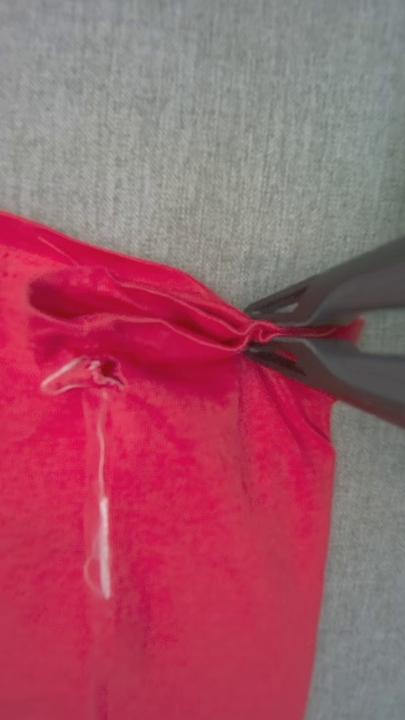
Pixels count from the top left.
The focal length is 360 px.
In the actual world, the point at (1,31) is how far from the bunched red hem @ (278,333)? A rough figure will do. I'd say 11cm.
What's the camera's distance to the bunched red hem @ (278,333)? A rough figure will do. About 9cm.
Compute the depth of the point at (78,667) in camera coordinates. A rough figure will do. Looks like 11cm.
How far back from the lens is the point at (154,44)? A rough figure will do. Roughly 9cm from the viewpoint.
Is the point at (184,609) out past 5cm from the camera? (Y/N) Y.
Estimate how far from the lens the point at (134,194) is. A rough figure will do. I'd estimate 9cm.
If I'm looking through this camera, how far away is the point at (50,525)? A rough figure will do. 10cm or so.
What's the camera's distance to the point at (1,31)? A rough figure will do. Roughly 9cm from the viewpoint.
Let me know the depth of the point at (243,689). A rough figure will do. Its depth is about 11cm.
